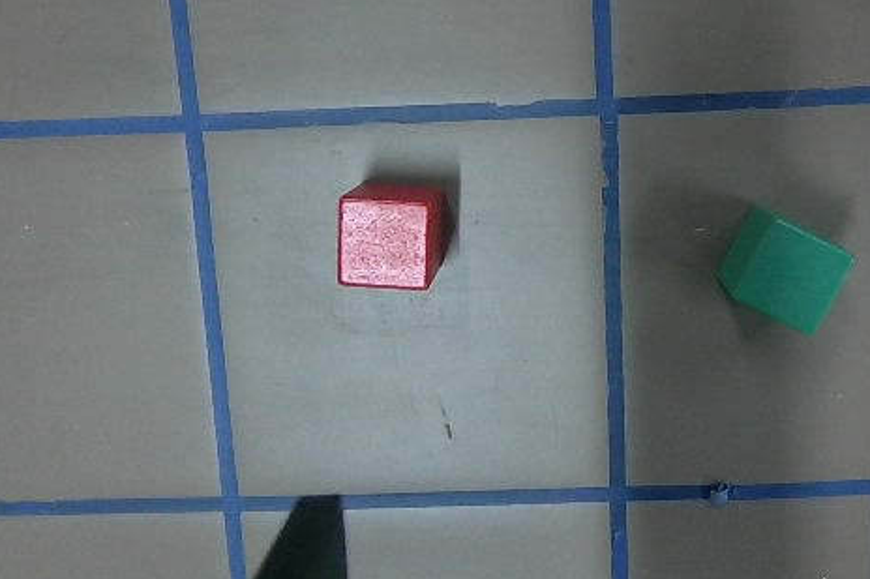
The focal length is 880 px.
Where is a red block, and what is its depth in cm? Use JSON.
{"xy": [394, 227], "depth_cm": 46.1}
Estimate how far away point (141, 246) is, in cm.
53.0
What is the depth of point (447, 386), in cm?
54.8
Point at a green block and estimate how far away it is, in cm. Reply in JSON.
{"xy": [782, 270], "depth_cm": 47.9}
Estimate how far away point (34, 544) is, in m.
0.583
